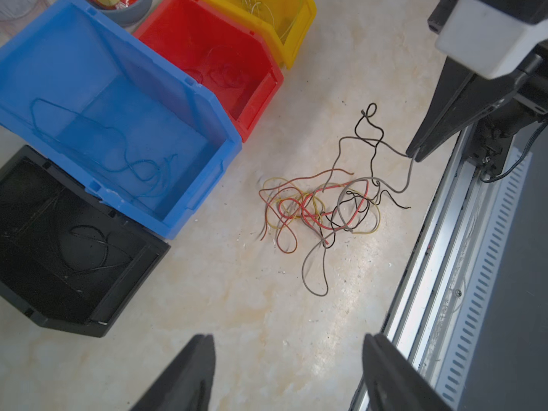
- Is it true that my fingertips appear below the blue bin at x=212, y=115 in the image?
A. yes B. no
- A
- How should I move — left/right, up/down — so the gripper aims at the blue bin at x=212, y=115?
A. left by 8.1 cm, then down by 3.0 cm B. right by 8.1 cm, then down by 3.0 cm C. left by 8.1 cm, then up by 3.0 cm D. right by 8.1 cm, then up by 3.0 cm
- C
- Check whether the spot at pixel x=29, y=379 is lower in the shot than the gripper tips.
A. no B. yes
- B
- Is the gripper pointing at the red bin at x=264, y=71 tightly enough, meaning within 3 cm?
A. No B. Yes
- A
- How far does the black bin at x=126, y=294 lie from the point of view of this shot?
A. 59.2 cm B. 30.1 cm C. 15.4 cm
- B
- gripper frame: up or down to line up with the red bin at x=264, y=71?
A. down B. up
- B
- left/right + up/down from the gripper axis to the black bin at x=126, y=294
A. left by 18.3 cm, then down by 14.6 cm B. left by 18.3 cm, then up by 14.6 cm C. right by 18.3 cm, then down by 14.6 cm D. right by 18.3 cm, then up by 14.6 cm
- A
